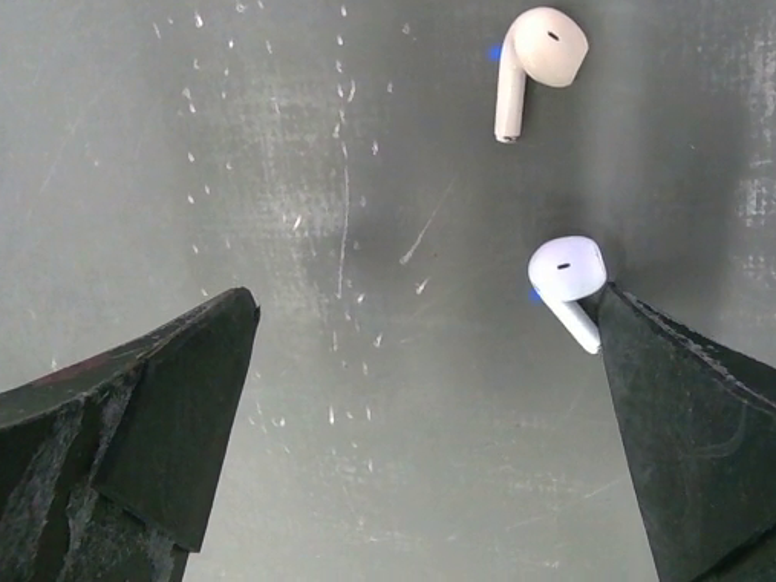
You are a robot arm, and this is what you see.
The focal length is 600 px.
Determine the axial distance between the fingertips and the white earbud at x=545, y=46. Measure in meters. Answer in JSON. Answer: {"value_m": 0.029}
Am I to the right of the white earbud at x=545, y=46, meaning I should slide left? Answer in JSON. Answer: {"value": false}
